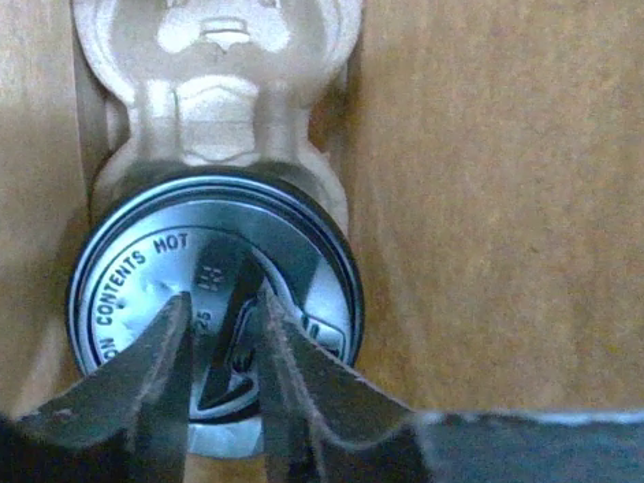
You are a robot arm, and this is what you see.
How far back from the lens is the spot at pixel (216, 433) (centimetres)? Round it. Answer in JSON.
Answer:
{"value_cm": 17}
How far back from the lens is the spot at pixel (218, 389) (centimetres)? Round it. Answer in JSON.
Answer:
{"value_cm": 17}
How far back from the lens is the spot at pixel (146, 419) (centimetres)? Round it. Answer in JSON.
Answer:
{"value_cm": 7}
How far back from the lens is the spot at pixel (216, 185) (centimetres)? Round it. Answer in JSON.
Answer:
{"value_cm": 16}
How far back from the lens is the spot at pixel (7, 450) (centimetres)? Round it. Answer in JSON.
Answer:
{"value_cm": 3}
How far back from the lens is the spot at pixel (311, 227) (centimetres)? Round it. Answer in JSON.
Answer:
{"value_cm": 16}
